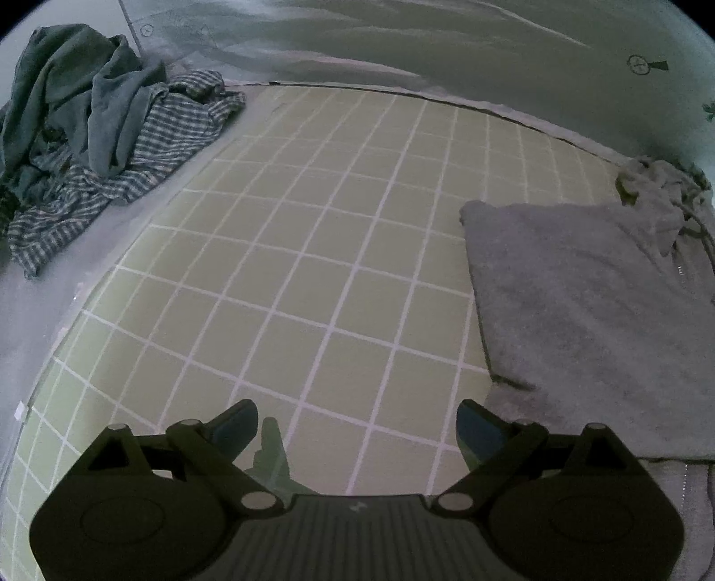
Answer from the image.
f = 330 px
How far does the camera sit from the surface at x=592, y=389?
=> 154 millimetres
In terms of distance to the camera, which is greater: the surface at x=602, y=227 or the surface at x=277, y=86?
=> the surface at x=277, y=86
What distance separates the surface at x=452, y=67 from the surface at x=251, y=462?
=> 420 millimetres
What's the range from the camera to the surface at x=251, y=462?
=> 156 millimetres
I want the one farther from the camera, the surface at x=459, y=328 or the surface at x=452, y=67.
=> the surface at x=452, y=67
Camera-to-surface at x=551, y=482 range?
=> 60 millimetres
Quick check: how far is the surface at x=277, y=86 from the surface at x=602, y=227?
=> 426 millimetres
